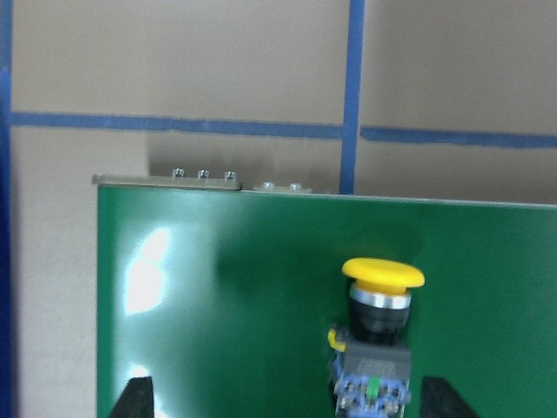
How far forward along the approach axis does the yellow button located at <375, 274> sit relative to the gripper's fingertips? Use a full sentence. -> For the fingertips to be even with the yellow button located at <375, 274>, the arm must advance 7.1 cm.
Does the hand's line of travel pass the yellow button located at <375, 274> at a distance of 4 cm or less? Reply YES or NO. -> NO
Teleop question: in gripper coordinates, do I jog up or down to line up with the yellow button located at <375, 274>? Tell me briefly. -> Go up.
